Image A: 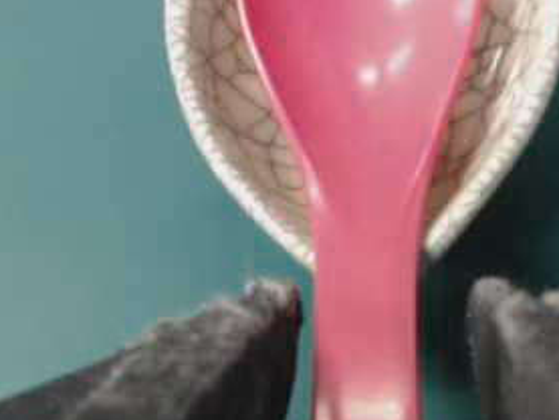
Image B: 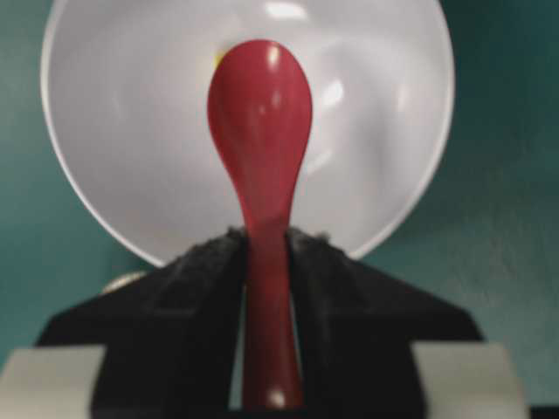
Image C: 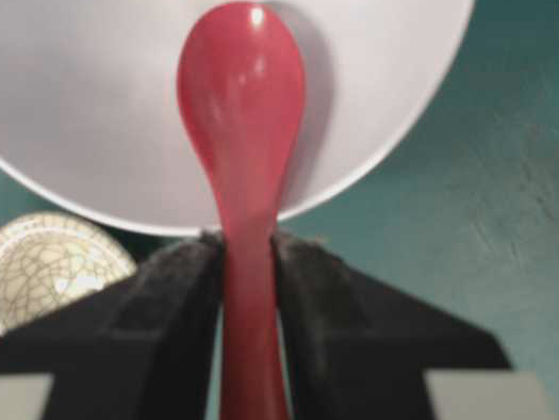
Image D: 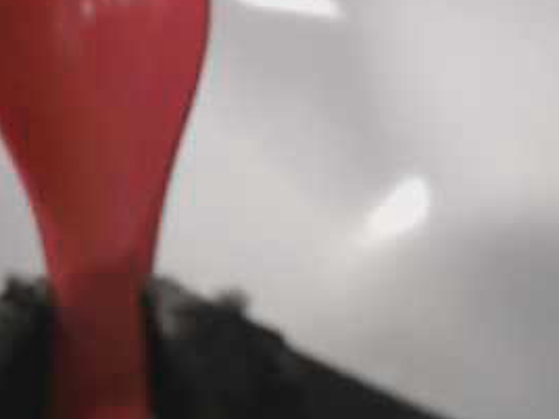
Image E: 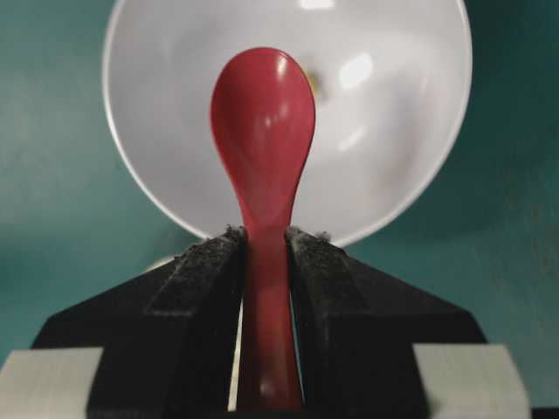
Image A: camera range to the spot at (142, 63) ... 24.5 centimetres
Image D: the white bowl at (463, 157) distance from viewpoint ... 25.1 centimetres
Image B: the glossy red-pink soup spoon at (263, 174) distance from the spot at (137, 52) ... 11.7 centimetres
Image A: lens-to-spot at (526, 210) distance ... 21.4 centimetres
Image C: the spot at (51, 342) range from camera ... 8.4 centimetres
